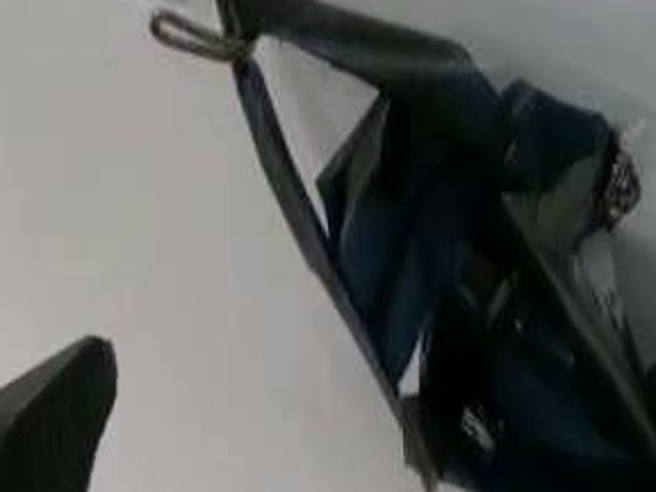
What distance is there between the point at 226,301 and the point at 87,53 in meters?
0.057

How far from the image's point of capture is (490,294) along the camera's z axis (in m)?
0.118

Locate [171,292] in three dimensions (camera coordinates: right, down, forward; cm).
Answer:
(-4.3, 1.0, 20.2)

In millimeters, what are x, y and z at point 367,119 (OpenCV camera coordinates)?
(6, -16, 127)

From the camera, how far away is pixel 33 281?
9.20 inches

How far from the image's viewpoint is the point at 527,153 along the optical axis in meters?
0.115

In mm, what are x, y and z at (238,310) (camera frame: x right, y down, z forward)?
(-24, 13, 191)

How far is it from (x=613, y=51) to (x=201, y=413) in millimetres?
136

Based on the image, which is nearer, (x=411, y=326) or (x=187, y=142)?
(x=411, y=326)

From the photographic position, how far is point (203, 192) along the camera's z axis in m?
0.183

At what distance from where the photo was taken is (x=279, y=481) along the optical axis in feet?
0.671

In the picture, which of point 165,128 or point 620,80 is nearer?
point 620,80

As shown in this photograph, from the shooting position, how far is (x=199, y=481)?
22.4 cm

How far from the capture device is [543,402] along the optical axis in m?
0.116

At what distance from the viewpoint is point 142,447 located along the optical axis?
0.235 metres

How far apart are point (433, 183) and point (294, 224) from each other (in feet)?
0.124

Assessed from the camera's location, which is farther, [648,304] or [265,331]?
[265,331]

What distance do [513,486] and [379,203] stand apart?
0.042m

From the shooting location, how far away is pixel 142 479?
24.1 cm

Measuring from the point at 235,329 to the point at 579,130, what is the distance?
10.3 centimetres

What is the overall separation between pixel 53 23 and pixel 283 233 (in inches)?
2.86
